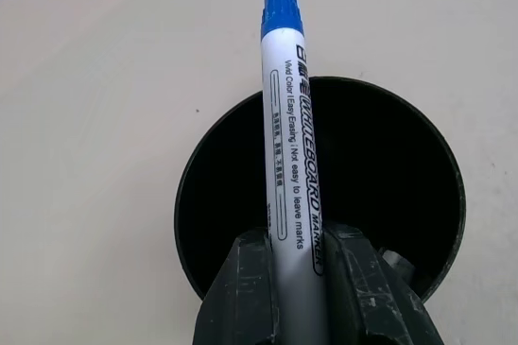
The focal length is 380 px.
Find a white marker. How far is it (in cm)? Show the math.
Position in the image: (291, 156)
Edges: (265, 184), (317, 181)
Size in pixels = √((317 - 265)² + (184 - 181)²) = 52 px
Actual size ≈ 1.3 cm
Distance = focal length · actual size / size in pixels = 380 · 1.3 / 52 = 9.5 cm
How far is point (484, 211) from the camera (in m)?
0.197
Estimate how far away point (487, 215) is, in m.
0.196
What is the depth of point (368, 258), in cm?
7.6
